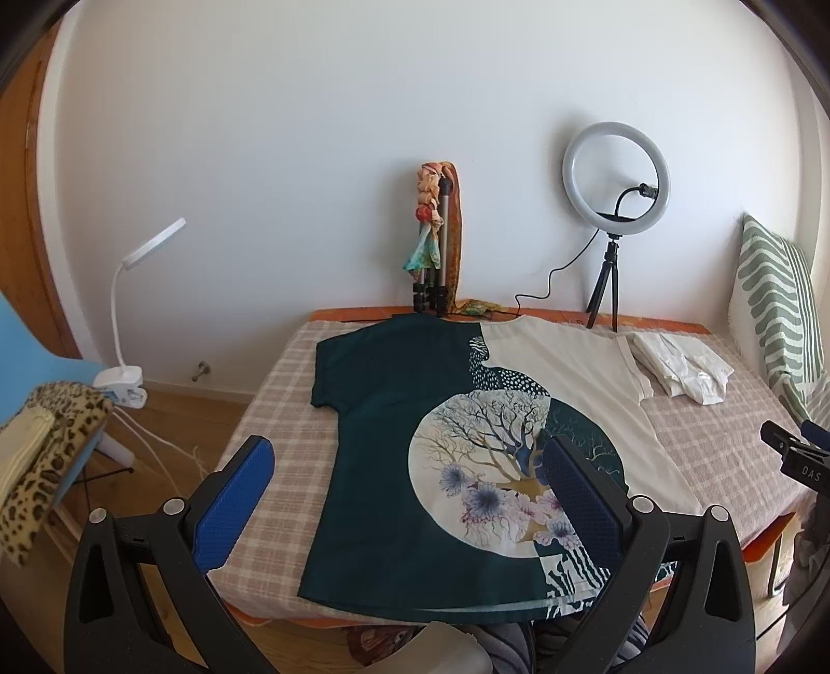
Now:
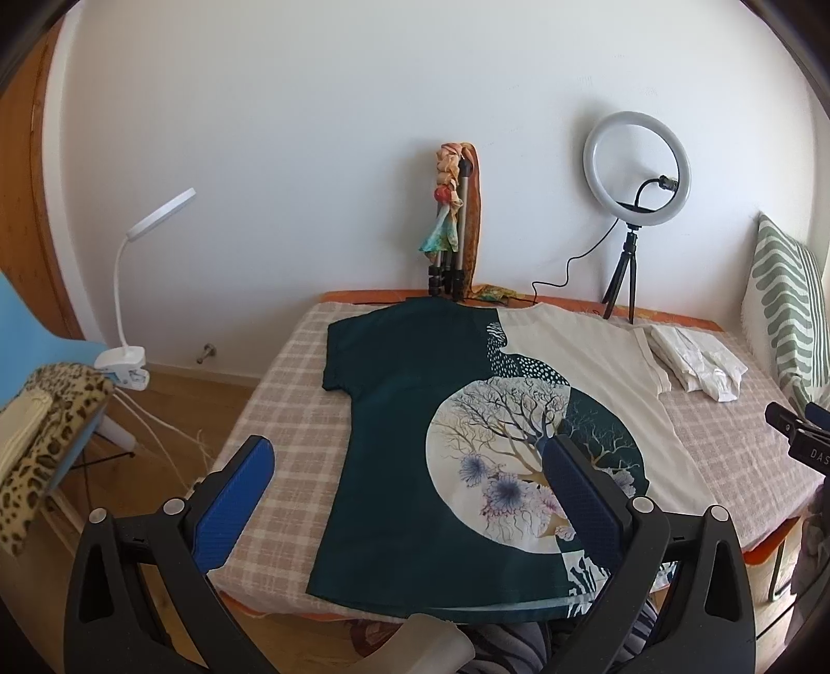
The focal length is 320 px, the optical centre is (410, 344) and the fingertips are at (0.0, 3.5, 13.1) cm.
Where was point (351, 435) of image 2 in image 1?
[338, 449]
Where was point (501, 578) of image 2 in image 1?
[480, 581]
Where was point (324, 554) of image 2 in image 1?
[313, 560]
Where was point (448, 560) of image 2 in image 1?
[429, 564]
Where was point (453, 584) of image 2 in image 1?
[435, 586]
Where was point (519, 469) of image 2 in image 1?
[498, 478]
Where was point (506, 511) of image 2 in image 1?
[484, 518]
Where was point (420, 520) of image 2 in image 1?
[403, 527]
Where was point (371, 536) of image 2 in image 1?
[357, 543]
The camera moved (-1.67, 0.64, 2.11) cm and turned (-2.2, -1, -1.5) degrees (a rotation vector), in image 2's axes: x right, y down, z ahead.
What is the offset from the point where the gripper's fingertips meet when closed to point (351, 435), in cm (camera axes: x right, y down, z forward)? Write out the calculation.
Match in image 1: (338, 449)
Lens distortion: small
With the camera's turn undone = (338, 449) rotated by (2.2, 1, 1.5) degrees = (342, 433)
Disparity in x = 342 - 351 = -9 px, too small to triangulate
Depth by eye: about 36.7 cm
Right of the camera: about -6.9 cm
Down from the camera: about 10.9 cm
Offset = (right, down, depth) - fingertips = (-6.9, 10.9, 36.7) - (0.0, 3.5, 13.1) = (-6.9, 7.4, 23.6) cm
If I closed now, would that point be between the fingertips? no
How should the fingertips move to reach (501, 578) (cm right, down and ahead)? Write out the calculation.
Match in image 1: (480, 581)
Lens distortion: too large to triangulate
Depth by eye: about 21.8 cm
Right of the camera: about 8.1 cm
Down from the camera: about 20.7 cm
Offset = (right, down, depth) - fingertips = (8.1, 20.7, 21.8) - (0.0, 3.5, 13.1) = (8.1, 17.2, 8.7) cm
If I closed now, would that point be between the fingertips? no
